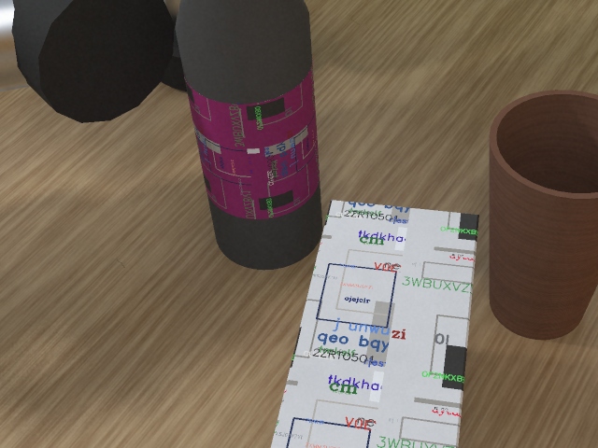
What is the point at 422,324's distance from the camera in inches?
13.19

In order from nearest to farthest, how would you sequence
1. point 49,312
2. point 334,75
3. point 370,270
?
point 370,270 → point 49,312 → point 334,75

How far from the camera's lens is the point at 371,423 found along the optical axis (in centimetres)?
30.9

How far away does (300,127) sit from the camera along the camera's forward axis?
16.75 inches

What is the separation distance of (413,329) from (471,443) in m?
0.10

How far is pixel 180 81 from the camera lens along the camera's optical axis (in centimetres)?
58.1

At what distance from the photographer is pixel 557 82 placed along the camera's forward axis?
1.887 ft

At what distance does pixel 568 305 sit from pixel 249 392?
0.510 ft

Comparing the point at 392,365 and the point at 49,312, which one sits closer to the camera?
the point at 392,365

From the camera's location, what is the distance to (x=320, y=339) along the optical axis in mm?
333

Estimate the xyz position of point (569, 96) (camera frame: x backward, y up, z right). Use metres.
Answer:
(-0.401, 0.056, 0.119)

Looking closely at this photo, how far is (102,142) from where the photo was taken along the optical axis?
0.56 metres

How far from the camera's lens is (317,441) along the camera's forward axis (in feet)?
1.00

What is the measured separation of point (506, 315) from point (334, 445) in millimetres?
167

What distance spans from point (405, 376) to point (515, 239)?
0.10 meters

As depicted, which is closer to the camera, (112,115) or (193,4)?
(193,4)

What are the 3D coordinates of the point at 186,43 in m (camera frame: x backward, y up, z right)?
(-0.392, 0.078, -0.049)

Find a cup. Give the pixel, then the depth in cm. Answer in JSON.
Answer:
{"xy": [541, 219], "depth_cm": 37.4}
